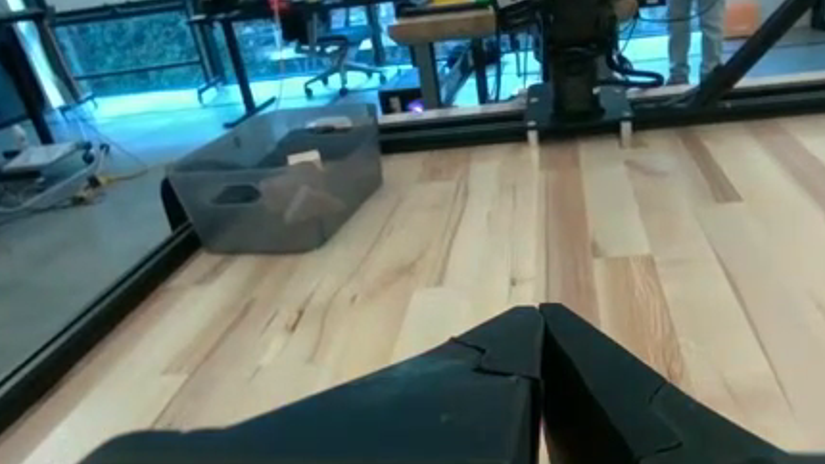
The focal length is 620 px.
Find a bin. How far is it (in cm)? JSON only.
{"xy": [271, 186], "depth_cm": 52.2}
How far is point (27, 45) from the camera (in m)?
4.068
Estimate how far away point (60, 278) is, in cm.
260.6
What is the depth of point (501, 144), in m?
0.751
